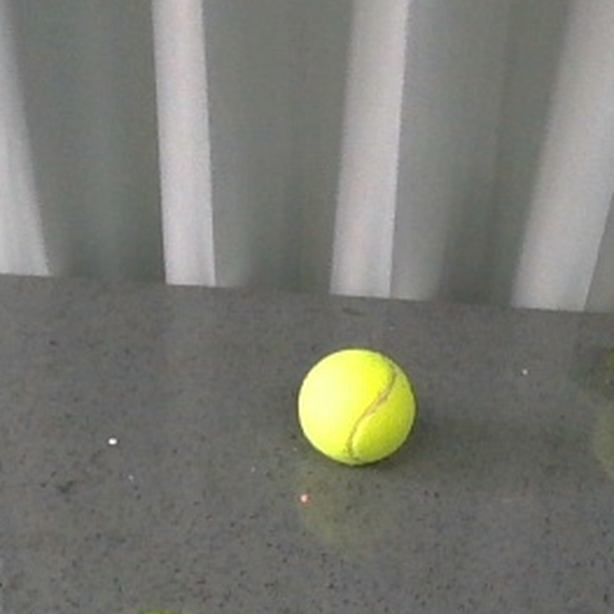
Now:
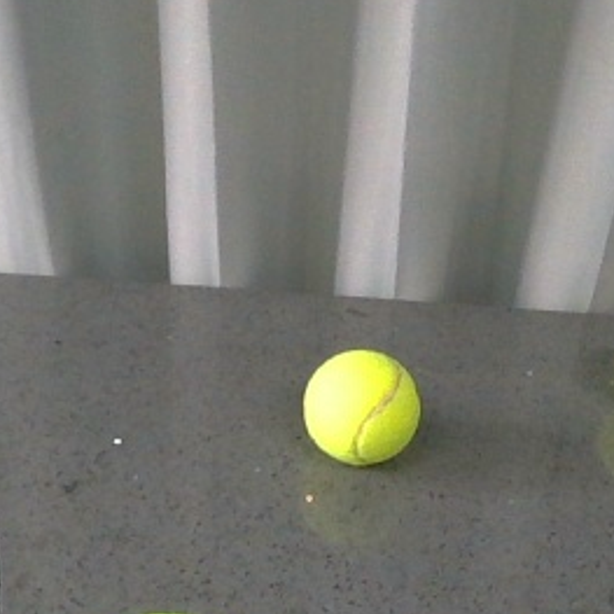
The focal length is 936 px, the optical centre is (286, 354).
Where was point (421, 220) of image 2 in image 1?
[416, 219]
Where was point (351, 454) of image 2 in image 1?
[346, 453]
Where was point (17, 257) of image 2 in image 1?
[12, 258]
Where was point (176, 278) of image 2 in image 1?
[171, 278]
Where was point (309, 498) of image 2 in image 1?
[304, 497]
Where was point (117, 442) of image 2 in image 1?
[113, 442]
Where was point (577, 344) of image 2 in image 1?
[573, 342]
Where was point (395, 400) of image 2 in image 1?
[390, 399]
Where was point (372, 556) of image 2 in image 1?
[367, 555]
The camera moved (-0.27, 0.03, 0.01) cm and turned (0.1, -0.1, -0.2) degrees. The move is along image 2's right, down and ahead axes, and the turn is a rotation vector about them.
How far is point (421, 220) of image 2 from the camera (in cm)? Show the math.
Match in image 1: (416, 219)
Lens distortion: small
Corrected for the turn = (416, 219) rotated by (-0.1, 0.1, 0.2) degrees = (418, 221)
Disparity in x = 418 - 421 = -3 px, too small to triangulate
Depth ≈ 69.0 cm
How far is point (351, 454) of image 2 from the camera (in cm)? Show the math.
Match in image 1: (346, 453)
Lens distortion: small
Corrected for the turn = (346, 453) rotated by (-0.1, 0.1, 0.2) degrees = (347, 455)
Disparity in x = 347 - 351 = -4 px, too small to triangulate
Depth ≈ 52.8 cm
